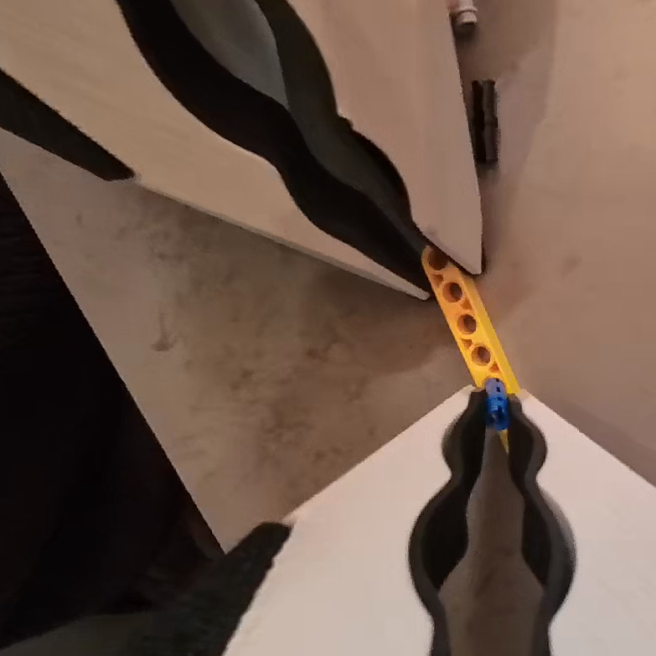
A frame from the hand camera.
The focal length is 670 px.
Between the spot at pixel (241, 168) and the spot at pixel (192, 327), the one that comes first in depth is the spot at pixel (241, 168).
In terms of distance to the camera, between the spot at pixel (551, 395) and the spot at pixel (166, 338) the larger belongs to the spot at pixel (166, 338).
Measured point to point, the spot at pixel (192, 327) and the spot at pixel (241, 168) are 7.5 cm apart.
The range from the camera to the spot at pixel (353, 441) is 18.4 cm.
The spot at pixel (161, 516) lies at roughly 33.1 cm from the camera.
